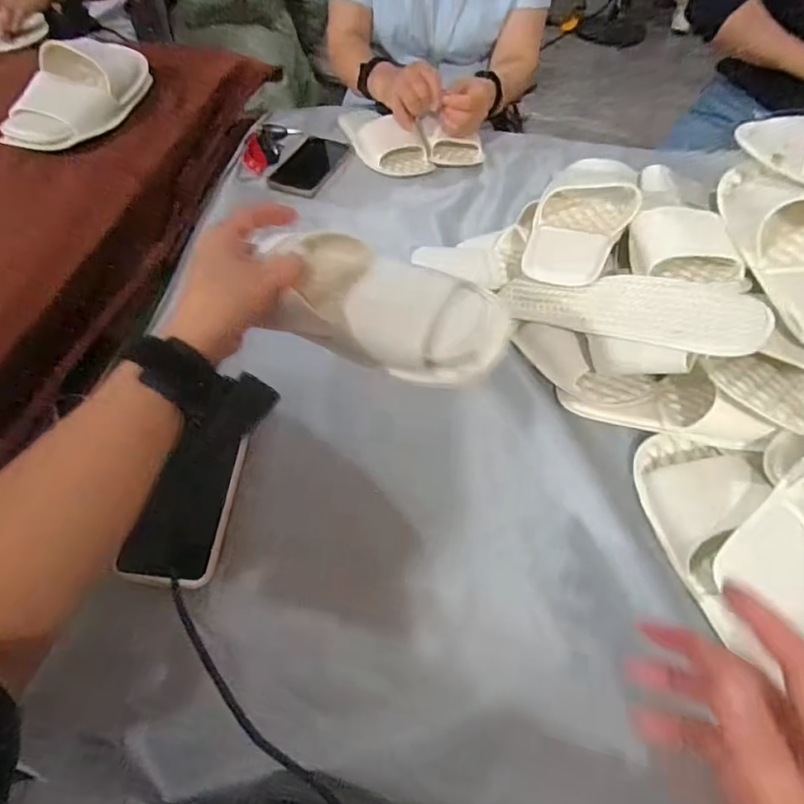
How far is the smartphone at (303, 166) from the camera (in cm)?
78.7
